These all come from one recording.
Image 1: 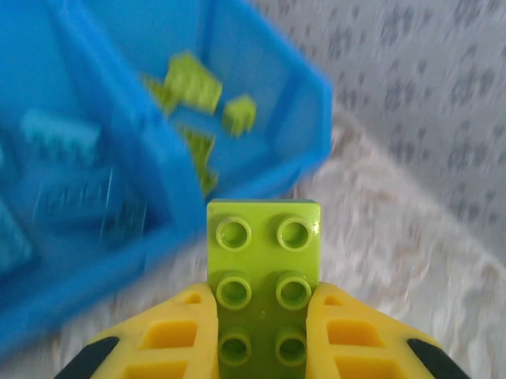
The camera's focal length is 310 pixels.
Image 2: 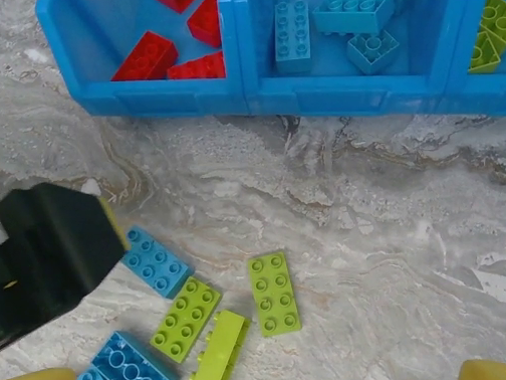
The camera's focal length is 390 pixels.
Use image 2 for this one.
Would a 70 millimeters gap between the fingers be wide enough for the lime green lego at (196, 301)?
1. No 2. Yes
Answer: 2.
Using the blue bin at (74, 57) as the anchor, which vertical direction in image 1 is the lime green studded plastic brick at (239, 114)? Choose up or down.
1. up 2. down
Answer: 2.
